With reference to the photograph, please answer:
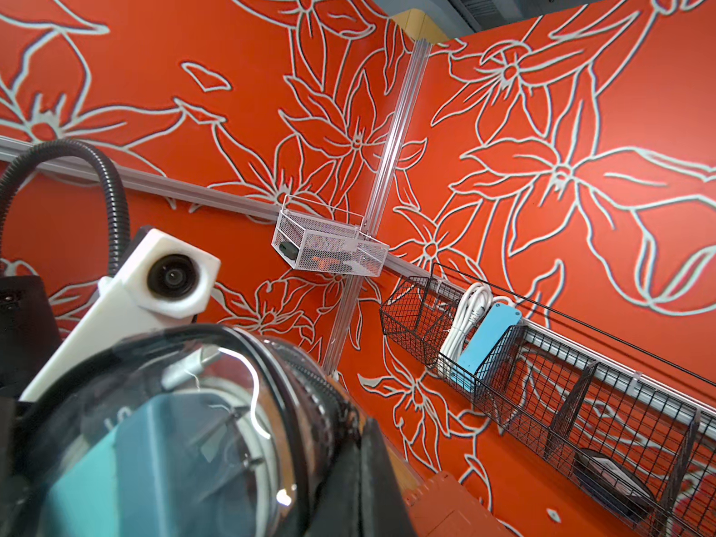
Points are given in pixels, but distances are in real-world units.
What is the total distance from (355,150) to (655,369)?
713 mm

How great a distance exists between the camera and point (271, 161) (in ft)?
2.247

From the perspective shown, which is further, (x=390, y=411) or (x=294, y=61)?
(x=390, y=411)

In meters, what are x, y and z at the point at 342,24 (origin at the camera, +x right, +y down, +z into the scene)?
(-0.034, -0.515, 0.680)

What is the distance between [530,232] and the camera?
0.578 m

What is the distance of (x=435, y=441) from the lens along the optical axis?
27.78 inches

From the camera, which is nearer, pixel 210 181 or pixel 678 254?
pixel 678 254

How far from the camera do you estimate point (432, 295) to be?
72.1 cm

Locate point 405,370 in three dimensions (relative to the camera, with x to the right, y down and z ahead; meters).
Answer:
(0.124, 0.243, 0.788)

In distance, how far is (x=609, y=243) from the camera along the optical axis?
0.485 m

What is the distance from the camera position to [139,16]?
48.9 centimetres

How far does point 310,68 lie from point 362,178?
0.280 m

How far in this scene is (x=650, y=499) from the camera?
360 mm

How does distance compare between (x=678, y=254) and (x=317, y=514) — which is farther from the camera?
(x=678, y=254)

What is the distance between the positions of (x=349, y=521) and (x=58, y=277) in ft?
2.303

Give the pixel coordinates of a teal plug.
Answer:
(89, 482)

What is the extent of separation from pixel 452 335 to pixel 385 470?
1.682ft

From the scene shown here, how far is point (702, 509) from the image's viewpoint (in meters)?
0.399
